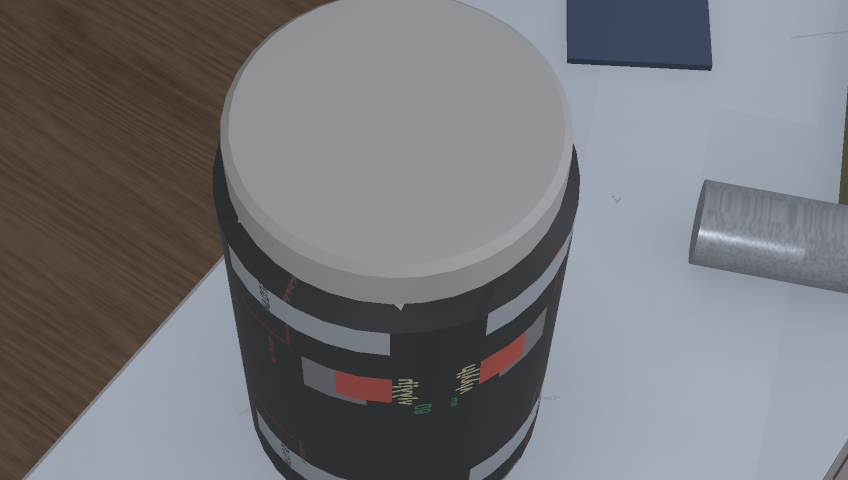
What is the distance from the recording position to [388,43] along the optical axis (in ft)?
1.129

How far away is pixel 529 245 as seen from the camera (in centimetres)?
32.7

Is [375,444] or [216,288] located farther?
[216,288]

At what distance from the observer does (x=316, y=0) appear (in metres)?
1.457

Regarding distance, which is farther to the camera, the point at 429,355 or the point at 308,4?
the point at 308,4

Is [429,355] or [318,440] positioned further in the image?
[318,440]

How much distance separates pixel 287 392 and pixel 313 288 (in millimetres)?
53

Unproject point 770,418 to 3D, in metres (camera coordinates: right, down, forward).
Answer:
(0.103, 0.053, 0.447)

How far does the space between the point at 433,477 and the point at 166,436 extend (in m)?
0.089

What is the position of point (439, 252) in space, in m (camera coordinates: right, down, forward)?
(0.003, 0.003, 0.315)

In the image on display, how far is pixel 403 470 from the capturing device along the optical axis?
39.0 centimetres

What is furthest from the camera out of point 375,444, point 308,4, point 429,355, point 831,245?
point 308,4

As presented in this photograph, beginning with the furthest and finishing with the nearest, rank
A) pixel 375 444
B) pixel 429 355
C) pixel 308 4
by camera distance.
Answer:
pixel 308 4, pixel 375 444, pixel 429 355

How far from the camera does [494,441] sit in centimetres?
39.6

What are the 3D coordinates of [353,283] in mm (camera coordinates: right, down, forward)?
(-15, 9, 318)

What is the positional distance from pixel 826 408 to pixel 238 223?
8.02 inches

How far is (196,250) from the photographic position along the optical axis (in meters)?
1.305

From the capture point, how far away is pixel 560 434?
17.45 inches

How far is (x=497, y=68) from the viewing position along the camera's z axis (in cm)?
34.1

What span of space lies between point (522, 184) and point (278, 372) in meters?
0.083

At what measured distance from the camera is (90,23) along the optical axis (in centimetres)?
143.6

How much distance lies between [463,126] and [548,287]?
0.044 m

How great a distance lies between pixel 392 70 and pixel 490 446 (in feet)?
0.366
